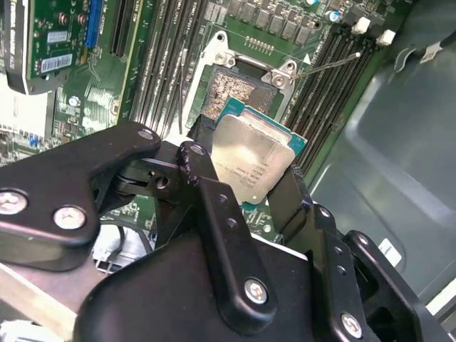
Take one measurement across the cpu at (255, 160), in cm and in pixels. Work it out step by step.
Actual span ≈ 4.2 cm
Endpoints: (213, 135), (281, 176)
Span in the image = √((281 - 213)² + (176 - 135)²) = 79 px
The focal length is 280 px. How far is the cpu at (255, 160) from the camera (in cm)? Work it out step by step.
Distance from the camera = focal length × actual span / span in the image = 280 × 4.2 / 79 = 14.9 cm
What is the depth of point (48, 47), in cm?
15.2
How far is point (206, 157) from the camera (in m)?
0.113
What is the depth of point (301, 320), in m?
0.071
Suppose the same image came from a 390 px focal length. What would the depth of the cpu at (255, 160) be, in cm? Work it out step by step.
Distance from the camera = focal length × actual span / span in the image = 390 × 4.2 / 79 = 20.7 cm
